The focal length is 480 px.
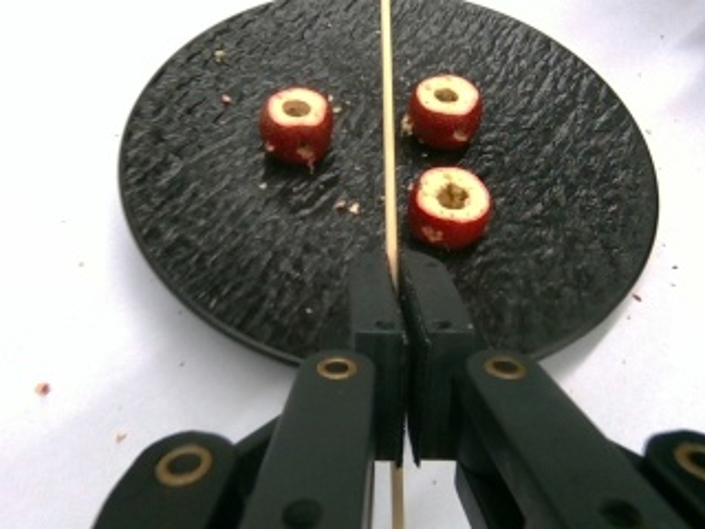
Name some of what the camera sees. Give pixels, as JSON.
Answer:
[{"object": "thin wooden skewer", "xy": [388, 133]}]

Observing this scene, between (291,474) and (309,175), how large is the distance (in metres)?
0.155

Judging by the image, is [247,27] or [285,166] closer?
[285,166]

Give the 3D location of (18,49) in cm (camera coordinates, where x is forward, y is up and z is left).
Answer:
(24.4, 11.2, 17.4)

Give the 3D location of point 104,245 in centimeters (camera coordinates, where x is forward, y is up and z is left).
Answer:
(18.3, 0.7, 9.6)

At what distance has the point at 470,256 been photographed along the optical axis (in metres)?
0.175

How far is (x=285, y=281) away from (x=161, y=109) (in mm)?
95

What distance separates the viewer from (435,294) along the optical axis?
8.8 cm

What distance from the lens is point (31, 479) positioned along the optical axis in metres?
0.138

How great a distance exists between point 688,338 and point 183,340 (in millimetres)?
180

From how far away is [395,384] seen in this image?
7.9 cm

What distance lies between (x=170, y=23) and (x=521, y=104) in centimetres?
19.3

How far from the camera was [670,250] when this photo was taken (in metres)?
0.195

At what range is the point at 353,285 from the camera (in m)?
0.094

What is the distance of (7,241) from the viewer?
182mm

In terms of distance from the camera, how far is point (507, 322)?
15.3cm

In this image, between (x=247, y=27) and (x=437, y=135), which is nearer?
(x=437, y=135)
